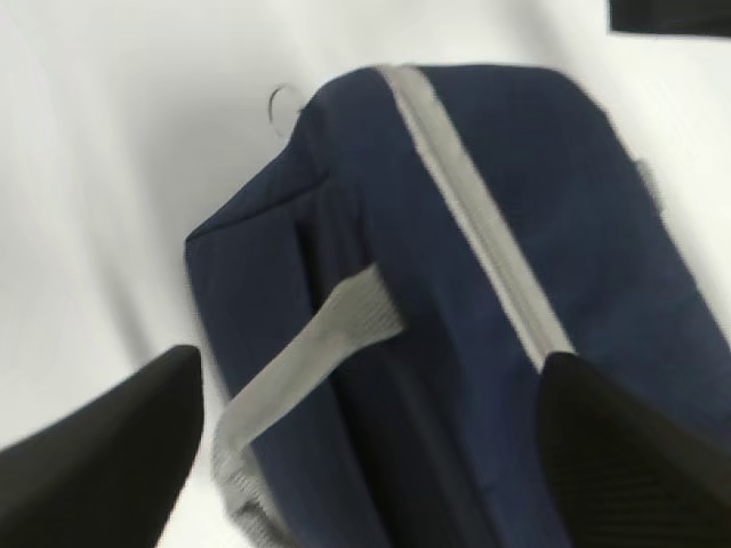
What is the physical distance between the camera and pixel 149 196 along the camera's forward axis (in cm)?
33.6

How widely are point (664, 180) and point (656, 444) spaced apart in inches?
18.01

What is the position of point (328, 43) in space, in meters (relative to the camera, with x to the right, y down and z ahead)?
(-0.027, -0.151, 0.403)

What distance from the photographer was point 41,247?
12.22 inches

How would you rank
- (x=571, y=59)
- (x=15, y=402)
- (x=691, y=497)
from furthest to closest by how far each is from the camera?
(x=571, y=59), (x=15, y=402), (x=691, y=497)

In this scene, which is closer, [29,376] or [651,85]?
[29,376]

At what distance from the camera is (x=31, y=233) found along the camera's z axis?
0.310 meters

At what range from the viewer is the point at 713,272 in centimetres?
48.3

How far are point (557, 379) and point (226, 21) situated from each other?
0.349 m

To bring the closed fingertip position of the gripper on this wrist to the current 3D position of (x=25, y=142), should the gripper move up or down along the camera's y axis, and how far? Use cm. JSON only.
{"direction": "up", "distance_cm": 9.5}

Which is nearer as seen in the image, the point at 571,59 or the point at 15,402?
the point at 15,402

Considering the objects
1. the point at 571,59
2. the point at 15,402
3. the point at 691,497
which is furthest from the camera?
the point at 571,59

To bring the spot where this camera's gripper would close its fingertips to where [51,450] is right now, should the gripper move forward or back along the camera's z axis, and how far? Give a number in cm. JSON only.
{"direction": "back", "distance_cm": 4.5}

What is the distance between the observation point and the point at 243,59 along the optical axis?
1.236 feet

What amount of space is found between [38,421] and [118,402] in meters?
0.256

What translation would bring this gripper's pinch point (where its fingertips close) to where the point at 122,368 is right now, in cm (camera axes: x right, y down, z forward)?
(-13.9, 3.2, 19.9)

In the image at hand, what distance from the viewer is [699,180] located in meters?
0.493

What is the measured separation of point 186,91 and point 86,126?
0.207ft

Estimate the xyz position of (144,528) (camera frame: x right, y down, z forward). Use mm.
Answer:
(-30, 37, 77)

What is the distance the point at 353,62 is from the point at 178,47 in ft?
0.395

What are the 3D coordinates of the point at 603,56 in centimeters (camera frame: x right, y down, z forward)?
(20.2, -16.9, 48.1)

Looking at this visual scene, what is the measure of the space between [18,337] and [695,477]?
321 mm

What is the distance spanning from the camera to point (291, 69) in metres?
0.389

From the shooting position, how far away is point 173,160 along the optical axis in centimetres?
34.6

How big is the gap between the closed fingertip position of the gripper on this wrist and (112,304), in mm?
246

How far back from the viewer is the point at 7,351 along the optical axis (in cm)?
29.7
